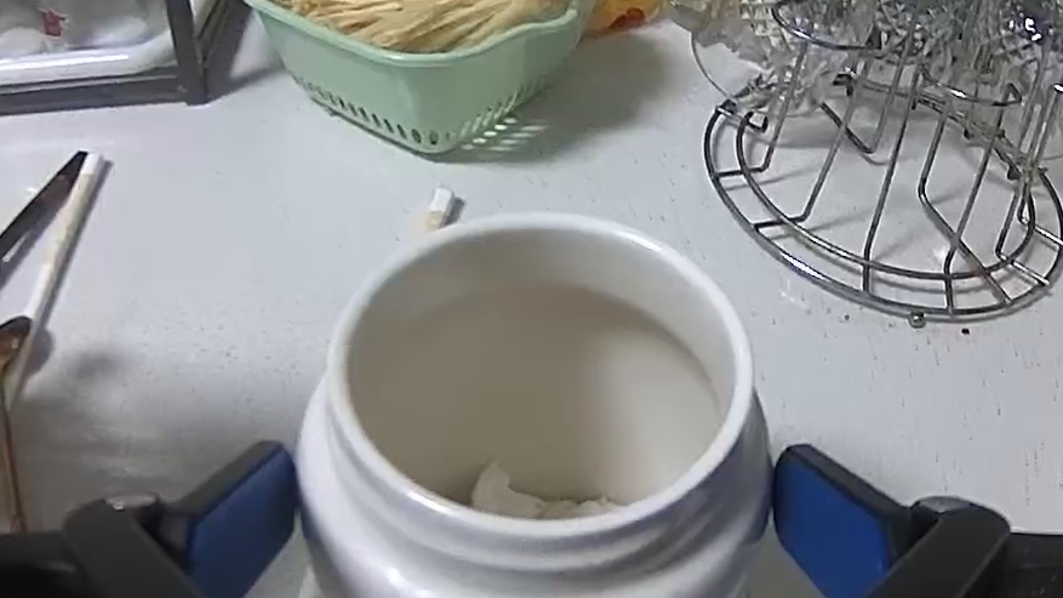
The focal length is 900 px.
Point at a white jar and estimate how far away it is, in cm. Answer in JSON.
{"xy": [560, 348], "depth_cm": 15.4}
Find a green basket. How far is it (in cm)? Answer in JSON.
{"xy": [426, 102], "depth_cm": 34.6}
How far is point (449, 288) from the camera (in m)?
0.142
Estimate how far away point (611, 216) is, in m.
0.357
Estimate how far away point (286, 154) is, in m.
0.384
